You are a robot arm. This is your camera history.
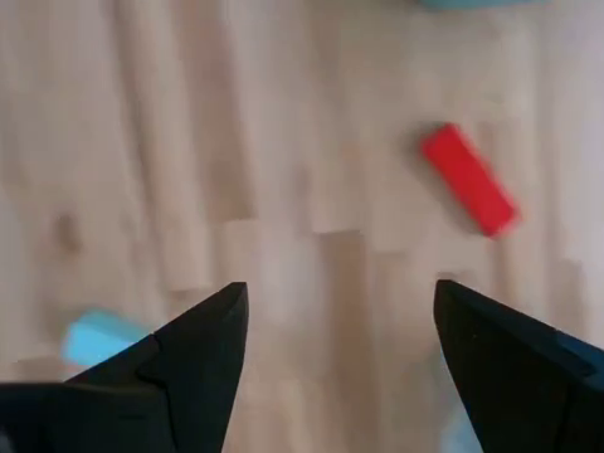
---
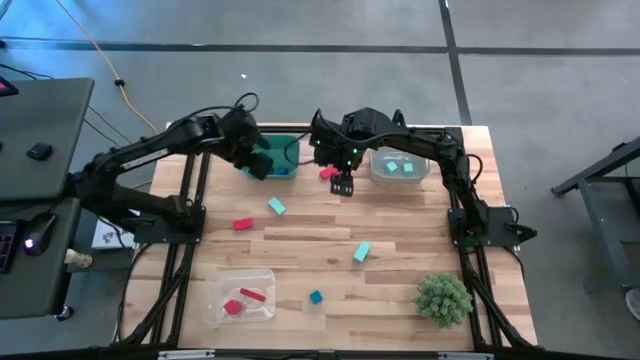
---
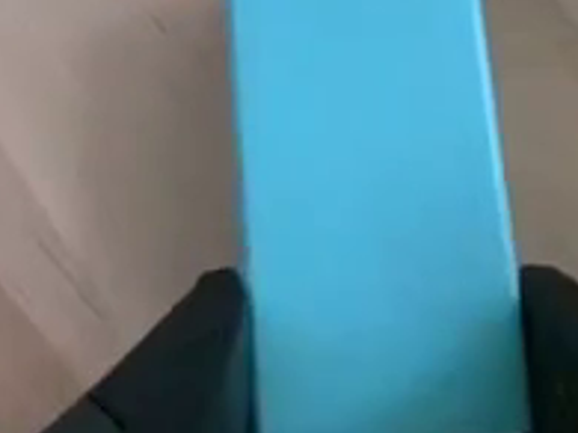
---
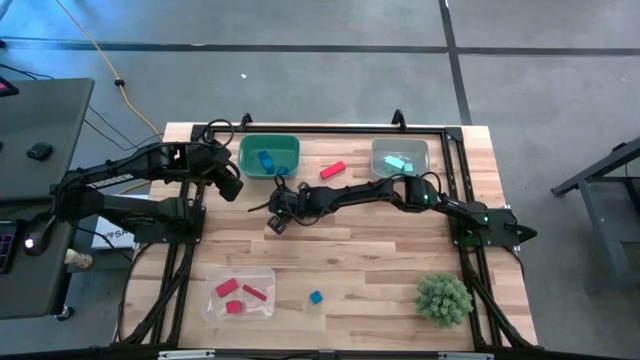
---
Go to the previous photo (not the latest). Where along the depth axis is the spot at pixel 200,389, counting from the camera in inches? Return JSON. {"answer_in": 3.1}
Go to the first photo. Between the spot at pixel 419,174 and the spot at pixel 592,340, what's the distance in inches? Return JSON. {"answer_in": 8.0}
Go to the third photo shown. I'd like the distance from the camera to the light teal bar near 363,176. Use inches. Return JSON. {"answer_in": 3.9}
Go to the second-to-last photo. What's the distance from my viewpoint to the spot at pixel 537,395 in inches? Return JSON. {"answer_in": 3.6}
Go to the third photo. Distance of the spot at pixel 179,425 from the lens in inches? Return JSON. {"answer_in": 2.8}
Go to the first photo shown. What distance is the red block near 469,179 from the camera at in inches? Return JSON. {"answer_in": 11.8}
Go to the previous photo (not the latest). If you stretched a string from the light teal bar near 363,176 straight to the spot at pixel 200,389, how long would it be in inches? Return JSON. {"answer_in": 1.3}
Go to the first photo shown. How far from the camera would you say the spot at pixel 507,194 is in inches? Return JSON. {"answer_in": 12.4}
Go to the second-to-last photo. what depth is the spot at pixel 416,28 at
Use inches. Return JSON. {"answer_in": 4.0}
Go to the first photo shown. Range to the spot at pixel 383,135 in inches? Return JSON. {"answer_in": 12.2}
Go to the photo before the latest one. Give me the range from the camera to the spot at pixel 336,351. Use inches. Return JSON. {"answer_in": 3.8}
